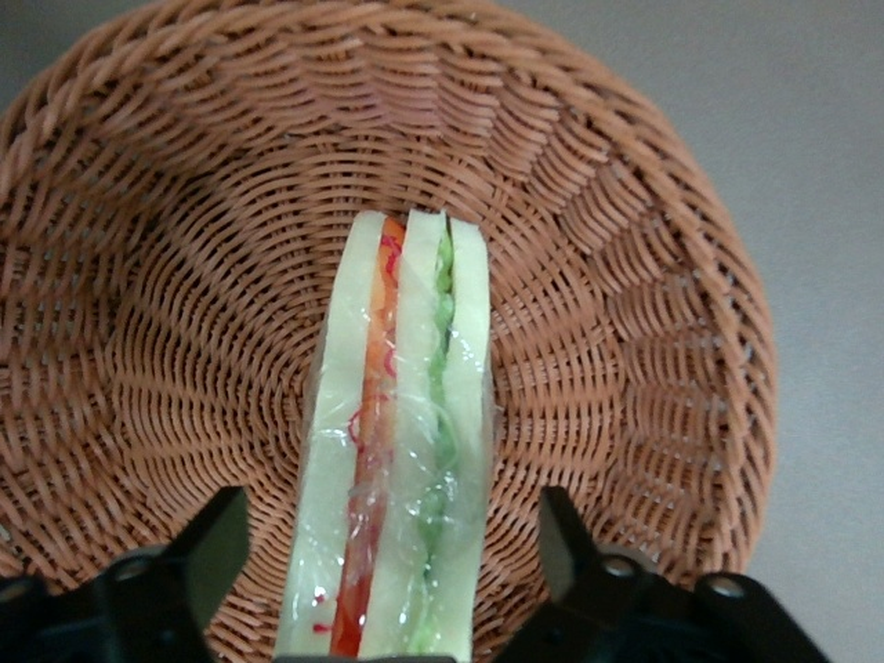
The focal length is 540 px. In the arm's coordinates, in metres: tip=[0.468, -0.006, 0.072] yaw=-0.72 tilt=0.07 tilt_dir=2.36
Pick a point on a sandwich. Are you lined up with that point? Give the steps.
Sandwich: at (402, 456)
Spot straight below the gripper: (406, 510)
Error right in the image ≈ 0.001 m
Error up in the image ≈ 0.021 m
Image right, in the arm's axes = (cos(yaw), sin(yaw)) = (cos(-0.72), sin(-0.72)) = (0.752, -0.659)
Image up, in the arm's axes = (-sin(yaw), cos(yaw)) = (0.659, 0.752)
Move = error right · image right + error up · image up = 0.001 · (0.752, -0.659) + 0.021 · (0.659, 0.752) = (0.015, 0.015) m
Target = tip + move = (0.468, -0.006) + (0.015, 0.015) = (0.483, 0.009) m
Length of the move = √(0.015² + 0.015²) = 0.021 m
Lined up (within 0.02 m)? 0.021 ≥ 0.02, so no
